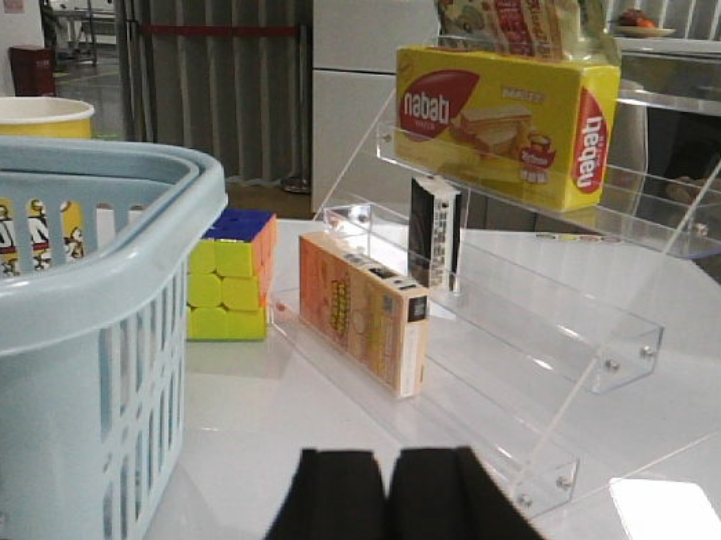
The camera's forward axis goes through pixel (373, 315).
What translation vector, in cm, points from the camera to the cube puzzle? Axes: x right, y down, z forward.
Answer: -11.2, -4.5, 54.0
